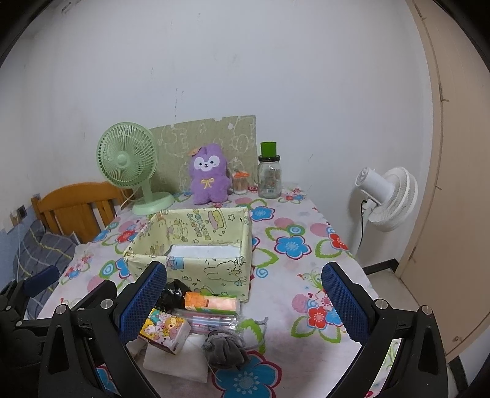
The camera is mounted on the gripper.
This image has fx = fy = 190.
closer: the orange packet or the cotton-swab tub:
The orange packet
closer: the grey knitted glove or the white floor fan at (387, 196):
The grey knitted glove
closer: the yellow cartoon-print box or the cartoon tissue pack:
The cartoon tissue pack
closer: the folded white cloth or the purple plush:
The folded white cloth
